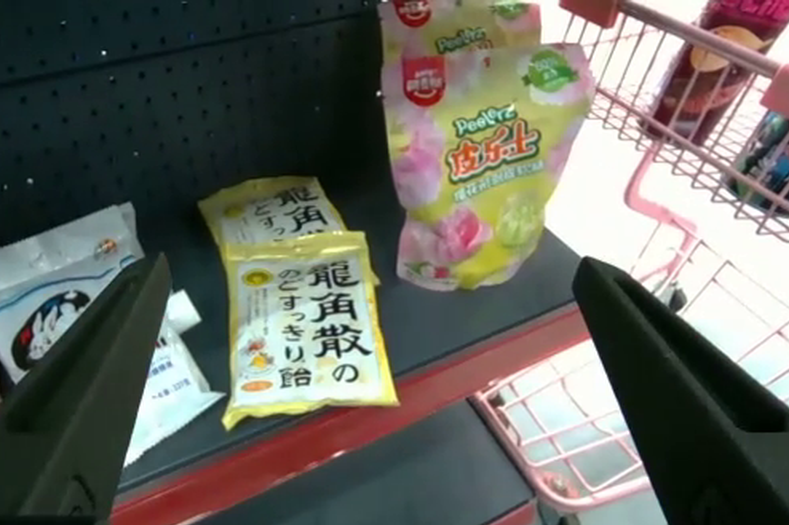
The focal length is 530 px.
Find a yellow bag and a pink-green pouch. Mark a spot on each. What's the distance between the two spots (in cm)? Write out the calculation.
Yellow bag: at (304, 326), depth: about 43.4 cm
Pink-green pouch: at (481, 144), depth: about 41.8 cm
Offset across the image: about 20.5 cm
Depth offset = 43.4 - 41.8 = 1.6 cm
Distance = sqrt(offset across the image^2 + depth offset^2) = sqrt(20.5^2 + 1.6^2) = 20.6 cm
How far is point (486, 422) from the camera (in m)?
0.840
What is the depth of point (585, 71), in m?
0.414
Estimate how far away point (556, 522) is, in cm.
81.3
